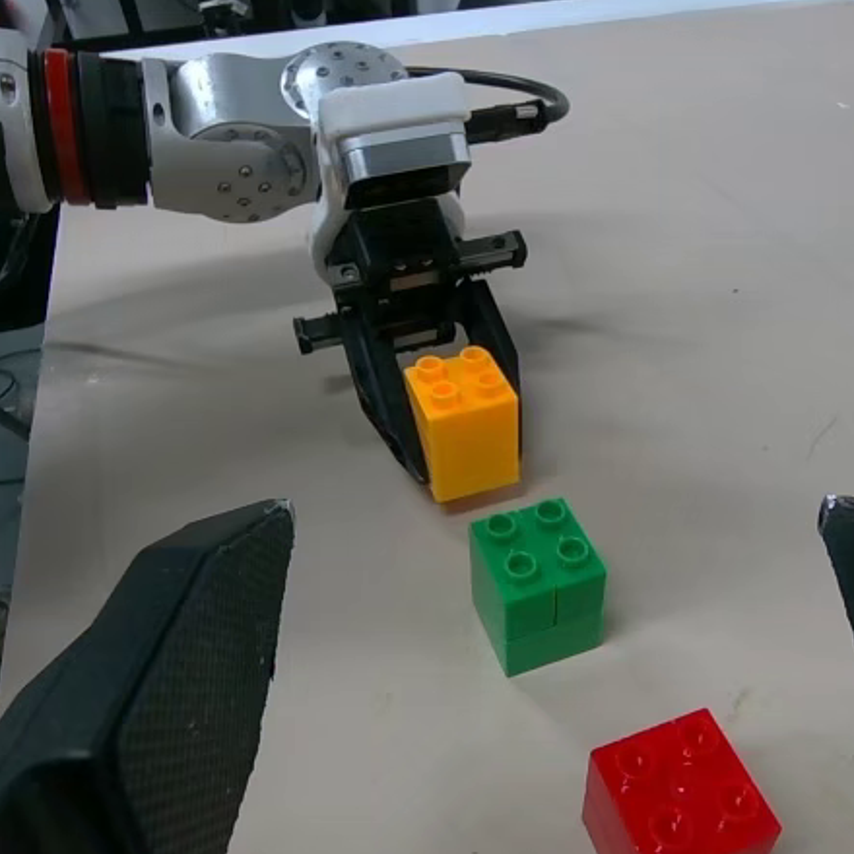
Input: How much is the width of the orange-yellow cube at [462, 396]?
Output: Close to 3.3 centimetres.
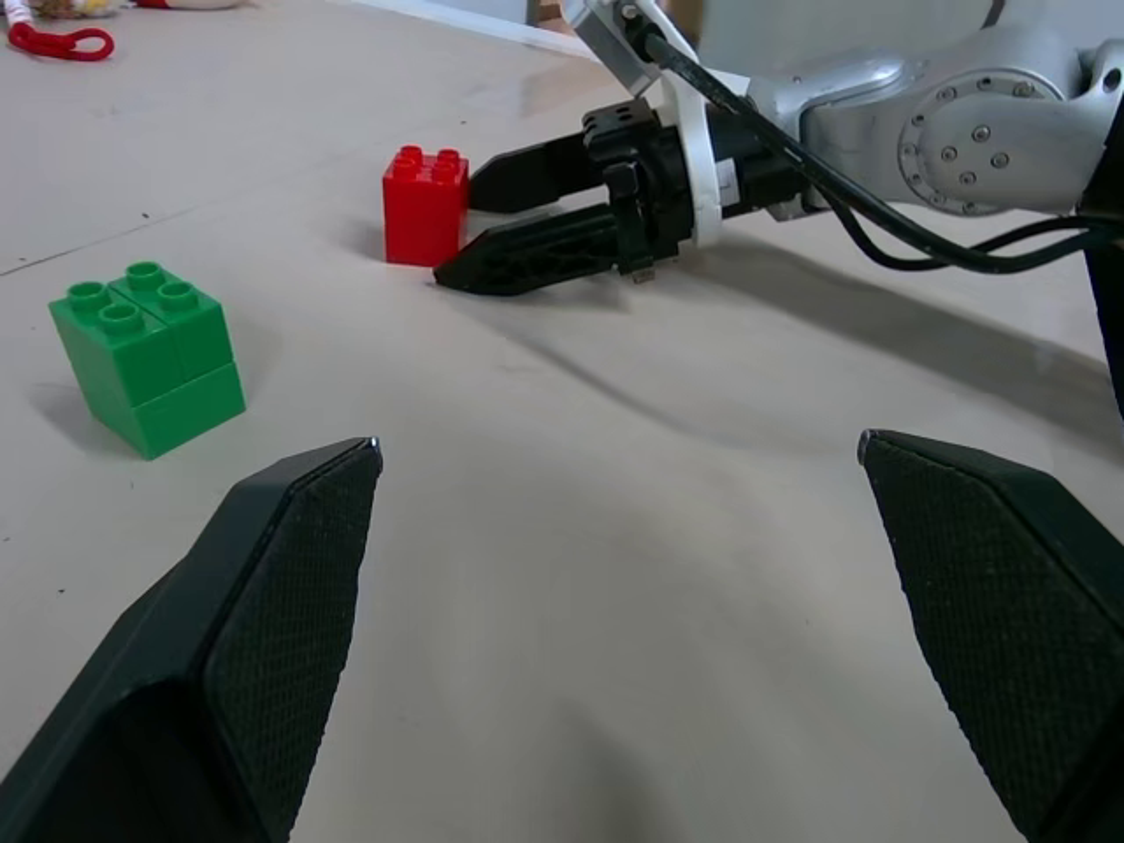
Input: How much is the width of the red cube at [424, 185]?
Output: Close to 3.3 centimetres.
